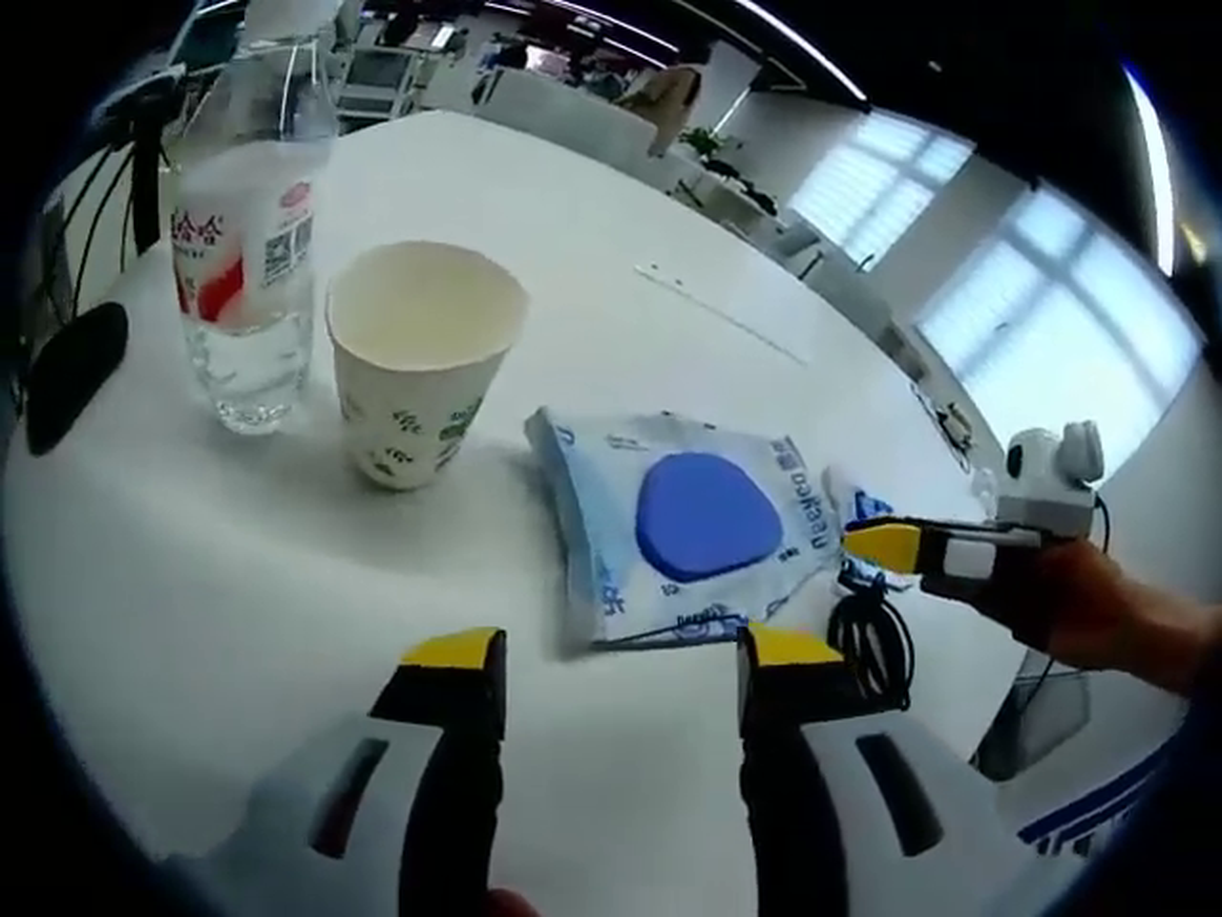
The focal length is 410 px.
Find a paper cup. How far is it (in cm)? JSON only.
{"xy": [426, 316], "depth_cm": 10.6}
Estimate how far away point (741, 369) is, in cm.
38.0
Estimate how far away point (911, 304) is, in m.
2.290
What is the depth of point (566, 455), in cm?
17.0
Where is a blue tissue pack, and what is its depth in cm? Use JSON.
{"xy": [663, 572], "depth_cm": 18.2}
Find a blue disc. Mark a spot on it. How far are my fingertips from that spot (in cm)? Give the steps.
Where the fingertips would meet: at (615, 612), depth ≈ 12.4 cm
Blue disc: at (707, 524), depth ≈ 20.8 cm
Forward = object depth − fingertip depth = 20.8 − 12.4 = 8.4 cm
Right of the fingertips ≈ 4.7 cm
Down from the fingertips ≈ -1.5 cm
Distance = √(forward² + right² + down²) = √(8.4² + 4.7² + (-1.5)²) = 9.7 cm
